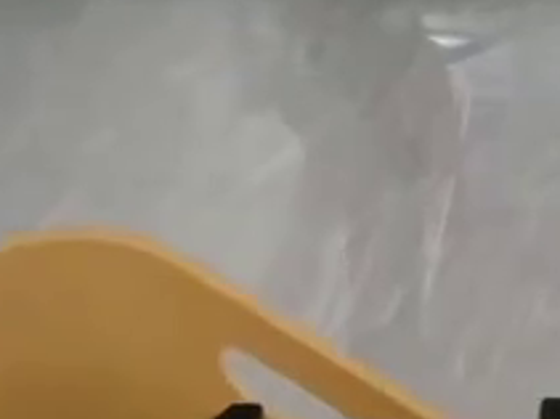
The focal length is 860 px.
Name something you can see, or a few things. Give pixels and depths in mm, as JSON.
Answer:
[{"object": "tub wall", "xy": [91, 332], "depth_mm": 177}]

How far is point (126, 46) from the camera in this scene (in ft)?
1.224

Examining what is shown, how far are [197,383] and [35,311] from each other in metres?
0.035

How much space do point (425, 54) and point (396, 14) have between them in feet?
0.104

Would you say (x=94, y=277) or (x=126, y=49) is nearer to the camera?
(x=94, y=277)

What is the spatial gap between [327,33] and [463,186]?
0.107m

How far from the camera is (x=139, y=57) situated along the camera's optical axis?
36.5 centimetres

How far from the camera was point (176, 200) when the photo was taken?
0.982 feet

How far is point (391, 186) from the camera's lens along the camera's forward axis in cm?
29.2

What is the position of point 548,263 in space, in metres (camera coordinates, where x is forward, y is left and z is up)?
(0.259, -0.082, -0.017)

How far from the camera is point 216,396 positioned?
17.1 cm

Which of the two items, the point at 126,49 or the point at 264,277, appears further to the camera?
the point at 126,49

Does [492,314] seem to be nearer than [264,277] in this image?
Yes

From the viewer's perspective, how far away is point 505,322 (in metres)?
0.244

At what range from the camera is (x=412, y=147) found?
0.305m

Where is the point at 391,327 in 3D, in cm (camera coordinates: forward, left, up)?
(24.8, -3.3, -3.4)

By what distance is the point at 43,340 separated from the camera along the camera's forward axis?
0.178 meters

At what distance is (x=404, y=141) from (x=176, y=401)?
0.158 metres
